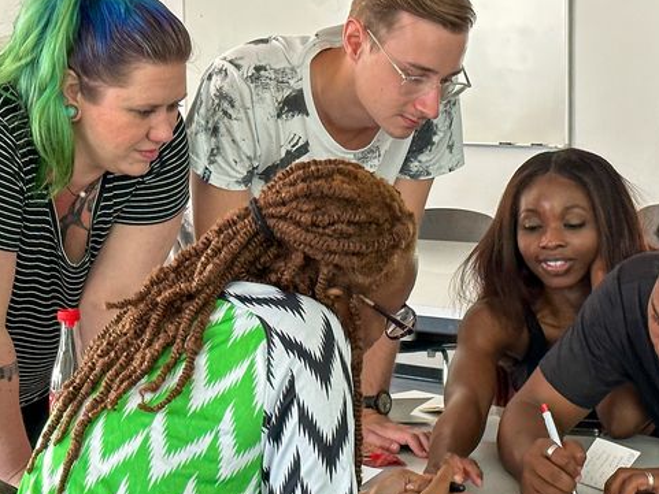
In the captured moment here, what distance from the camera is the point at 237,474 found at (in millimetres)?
1609

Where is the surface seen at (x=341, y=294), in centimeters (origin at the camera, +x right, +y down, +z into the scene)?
(2, 6, 169)

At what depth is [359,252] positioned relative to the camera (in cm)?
169

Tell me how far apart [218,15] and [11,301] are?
12.6 ft

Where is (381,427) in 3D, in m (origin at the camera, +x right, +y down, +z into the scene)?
(0.10, 0.34, 2.63)

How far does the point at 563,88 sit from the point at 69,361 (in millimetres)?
2775

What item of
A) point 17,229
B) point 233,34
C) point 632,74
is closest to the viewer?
point 17,229

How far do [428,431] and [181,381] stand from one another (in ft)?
3.77

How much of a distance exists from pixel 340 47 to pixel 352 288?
41.0 inches

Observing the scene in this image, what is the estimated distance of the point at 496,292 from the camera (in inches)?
115

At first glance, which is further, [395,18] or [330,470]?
[395,18]

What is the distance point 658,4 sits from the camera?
4.26 metres

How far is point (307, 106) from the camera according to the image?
264 cm

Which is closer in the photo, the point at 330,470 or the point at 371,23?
the point at 330,470

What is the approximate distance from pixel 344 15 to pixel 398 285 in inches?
145

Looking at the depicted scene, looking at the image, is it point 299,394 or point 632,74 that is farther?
point 632,74

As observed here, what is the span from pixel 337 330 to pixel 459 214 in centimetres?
330

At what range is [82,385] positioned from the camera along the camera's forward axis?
5.61 feet

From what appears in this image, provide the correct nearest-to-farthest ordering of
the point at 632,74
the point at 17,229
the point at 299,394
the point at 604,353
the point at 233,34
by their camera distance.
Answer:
the point at 299,394
the point at 17,229
the point at 604,353
the point at 632,74
the point at 233,34

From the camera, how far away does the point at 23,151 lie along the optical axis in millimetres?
2082

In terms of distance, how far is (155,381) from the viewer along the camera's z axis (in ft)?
5.34

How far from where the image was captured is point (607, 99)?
4.45 metres

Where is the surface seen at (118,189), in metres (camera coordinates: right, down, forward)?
(-0.35, -0.09, 2.31)
